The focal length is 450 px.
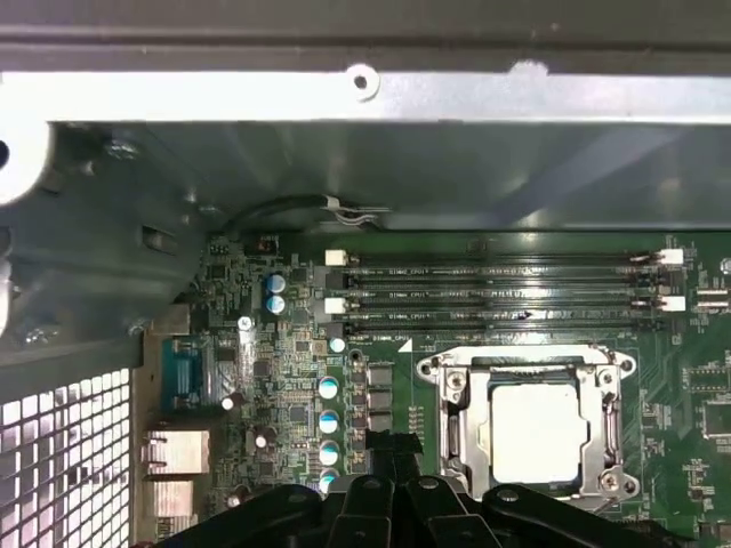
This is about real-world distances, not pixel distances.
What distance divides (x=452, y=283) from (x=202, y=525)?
14.8 cm

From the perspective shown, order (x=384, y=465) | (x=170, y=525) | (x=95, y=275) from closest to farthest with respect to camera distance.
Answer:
(x=95, y=275) → (x=384, y=465) → (x=170, y=525)

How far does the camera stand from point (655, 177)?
130mm

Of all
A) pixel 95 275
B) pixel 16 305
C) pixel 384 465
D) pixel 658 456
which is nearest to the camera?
pixel 16 305

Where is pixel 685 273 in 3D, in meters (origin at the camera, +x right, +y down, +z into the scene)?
(0.155, -0.003, 0.216)

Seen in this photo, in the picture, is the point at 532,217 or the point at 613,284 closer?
the point at 532,217

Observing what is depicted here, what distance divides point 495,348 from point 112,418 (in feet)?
0.522

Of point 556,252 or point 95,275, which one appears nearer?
point 95,275

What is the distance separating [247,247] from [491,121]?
0.165m

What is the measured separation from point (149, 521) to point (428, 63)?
0.642 ft

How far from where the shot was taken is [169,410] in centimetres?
19.5

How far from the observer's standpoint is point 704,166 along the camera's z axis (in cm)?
11.8

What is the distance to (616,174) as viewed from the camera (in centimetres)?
12.8

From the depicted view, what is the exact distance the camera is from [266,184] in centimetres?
14.1

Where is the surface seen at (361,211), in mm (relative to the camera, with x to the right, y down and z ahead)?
(-2, -28, 186)

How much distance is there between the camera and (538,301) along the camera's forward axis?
0.695 feet

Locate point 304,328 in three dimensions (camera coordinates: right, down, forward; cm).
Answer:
(-2.8, 2.2, 20.9)

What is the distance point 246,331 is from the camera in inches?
8.22

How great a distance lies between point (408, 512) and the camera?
0.351 ft

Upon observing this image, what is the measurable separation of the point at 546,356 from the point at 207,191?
16.3 cm

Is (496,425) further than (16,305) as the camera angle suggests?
Yes

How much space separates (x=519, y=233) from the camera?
0.214 meters

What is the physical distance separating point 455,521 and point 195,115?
0.291 feet
